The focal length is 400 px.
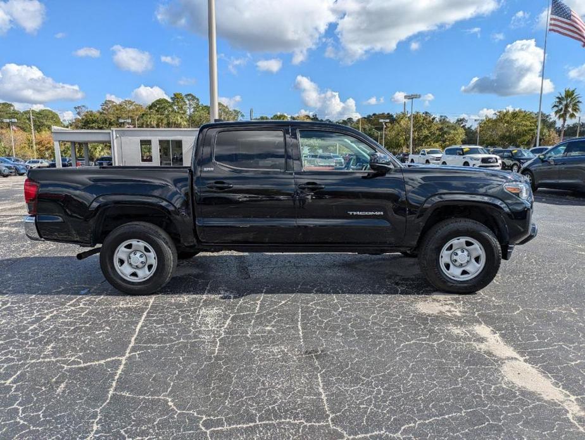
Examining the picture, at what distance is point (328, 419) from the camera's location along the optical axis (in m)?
2.35

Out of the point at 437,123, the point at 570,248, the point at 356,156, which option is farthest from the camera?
the point at 437,123

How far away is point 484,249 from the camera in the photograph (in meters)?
4.19

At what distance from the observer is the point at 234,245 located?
4.32 metres

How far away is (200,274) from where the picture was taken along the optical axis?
507 centimetres

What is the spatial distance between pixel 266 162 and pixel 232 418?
2.60 m

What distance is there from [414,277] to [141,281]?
10.5 feet

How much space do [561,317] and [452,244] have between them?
1155mm

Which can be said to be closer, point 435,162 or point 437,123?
point 435,162

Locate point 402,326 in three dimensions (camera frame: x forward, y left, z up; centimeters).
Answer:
(356, -98, -94)

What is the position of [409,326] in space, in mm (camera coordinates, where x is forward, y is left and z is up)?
(3562, -1040, -944)

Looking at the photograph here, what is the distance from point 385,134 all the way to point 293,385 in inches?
2599

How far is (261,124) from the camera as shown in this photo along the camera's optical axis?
4.35m

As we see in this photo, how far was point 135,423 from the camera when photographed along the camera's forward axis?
232cm

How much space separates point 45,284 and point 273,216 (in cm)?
283

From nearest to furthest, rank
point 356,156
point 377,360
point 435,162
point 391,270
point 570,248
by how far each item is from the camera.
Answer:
point 377,360 → point 356,156 → point 391,270 → point 570,248 → point 435,162

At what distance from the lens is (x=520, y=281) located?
479 cm

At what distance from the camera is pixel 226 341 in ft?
10.8

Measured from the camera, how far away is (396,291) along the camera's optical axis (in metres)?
4.43

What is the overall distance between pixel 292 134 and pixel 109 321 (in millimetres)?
2568

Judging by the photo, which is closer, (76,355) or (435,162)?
(76,355)

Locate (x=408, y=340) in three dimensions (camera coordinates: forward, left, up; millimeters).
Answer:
(3295, -957, -993)

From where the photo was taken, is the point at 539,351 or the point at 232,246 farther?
the point at 232,246
